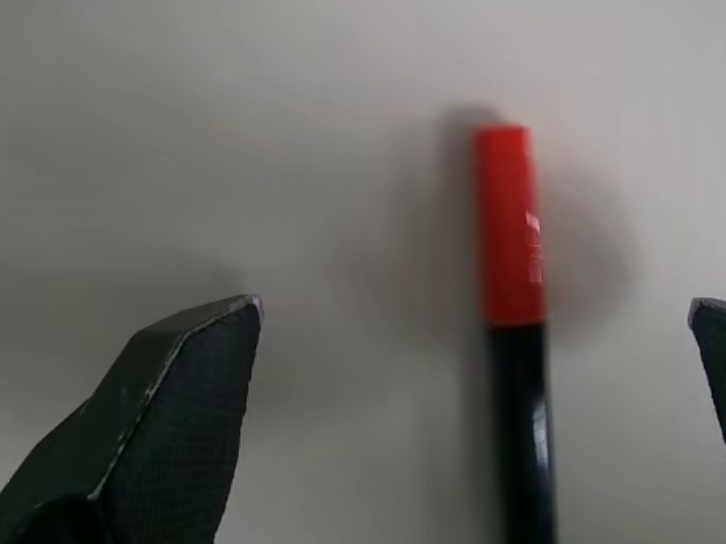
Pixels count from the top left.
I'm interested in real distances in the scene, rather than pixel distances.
Query: Distance of point x=567, y=438 relative to point x=551, y=509?
Result: 14 mm
Query: Which is nearer to the camera, would you say: point x=56, y=436 or point x=365, y=70?
Options: point x=365, y=70 | point x=56, y=436
Result: point x=56, y=436
Query: Estimate the true distance between point x=659, y=295 and point x=569, y=341.
Result: 19 mm
